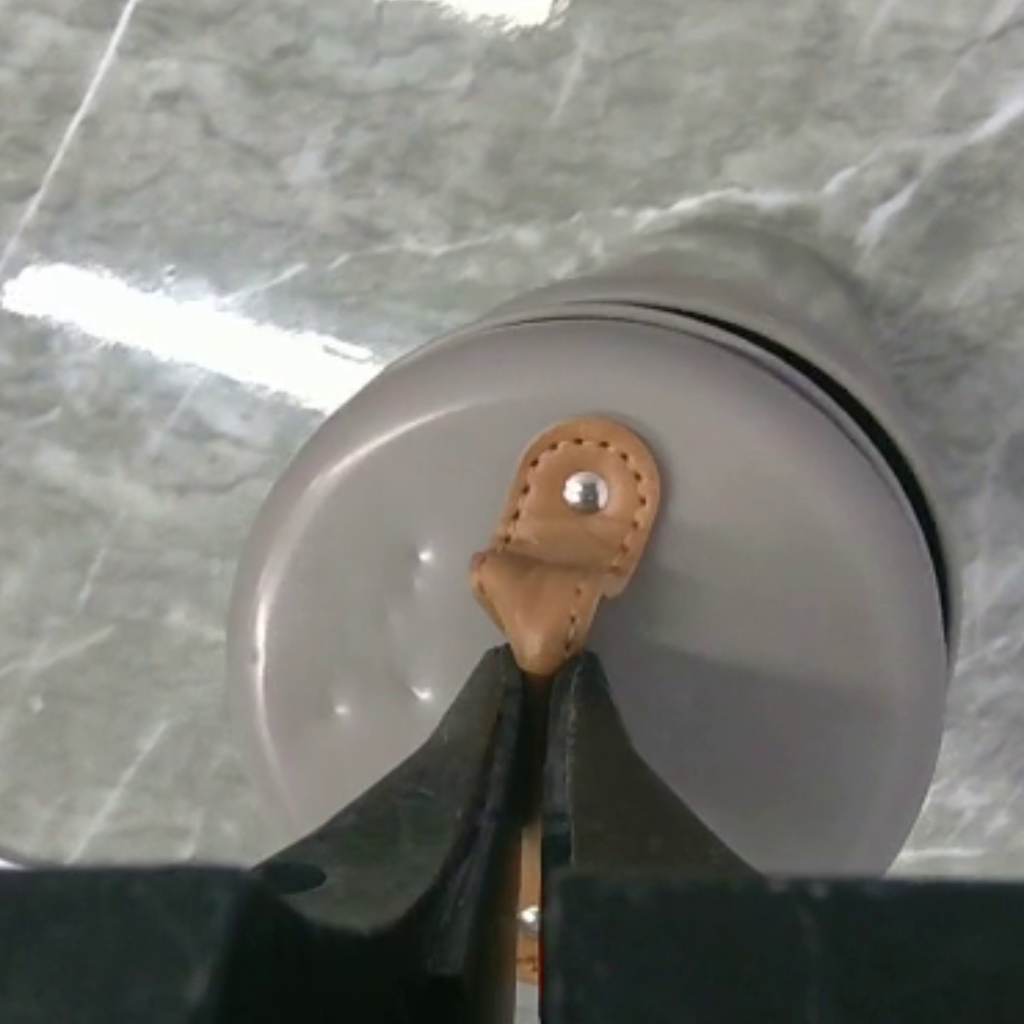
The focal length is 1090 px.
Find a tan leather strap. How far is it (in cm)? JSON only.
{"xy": [572, 534], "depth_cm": 14.0}
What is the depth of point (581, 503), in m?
0.141
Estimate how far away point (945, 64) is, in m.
0.284
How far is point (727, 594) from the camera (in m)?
0.145
